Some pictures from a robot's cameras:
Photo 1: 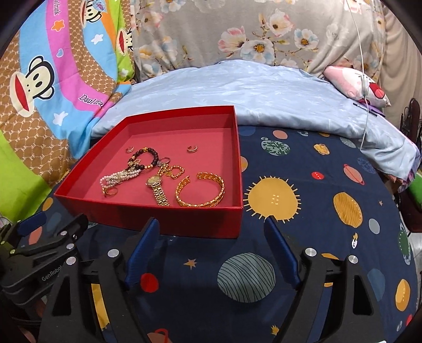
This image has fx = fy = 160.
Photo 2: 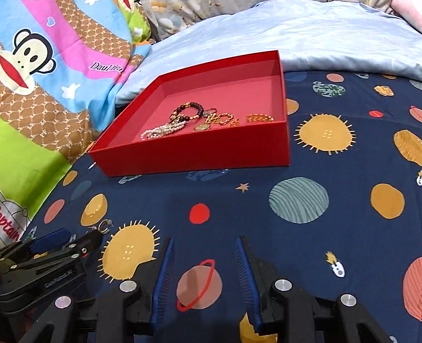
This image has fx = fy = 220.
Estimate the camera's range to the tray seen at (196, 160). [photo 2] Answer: 22.2 centimetres
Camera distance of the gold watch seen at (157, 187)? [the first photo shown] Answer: 20.0 centimetres
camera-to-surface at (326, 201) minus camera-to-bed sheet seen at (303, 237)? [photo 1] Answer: 2.9 centimetres
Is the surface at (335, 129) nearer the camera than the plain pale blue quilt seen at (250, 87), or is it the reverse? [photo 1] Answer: The surface at (335, 129)
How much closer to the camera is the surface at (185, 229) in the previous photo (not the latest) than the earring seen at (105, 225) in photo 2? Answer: 8.0 centimetres
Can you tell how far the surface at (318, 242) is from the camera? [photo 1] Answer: 13.2 centimetres
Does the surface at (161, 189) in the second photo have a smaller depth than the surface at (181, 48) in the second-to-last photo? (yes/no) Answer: Yes
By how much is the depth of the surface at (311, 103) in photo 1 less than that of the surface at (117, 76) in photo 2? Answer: 14.5 centimetres
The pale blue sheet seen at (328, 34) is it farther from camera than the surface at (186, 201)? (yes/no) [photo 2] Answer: Yes
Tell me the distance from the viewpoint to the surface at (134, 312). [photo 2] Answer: 6.3 centimetres
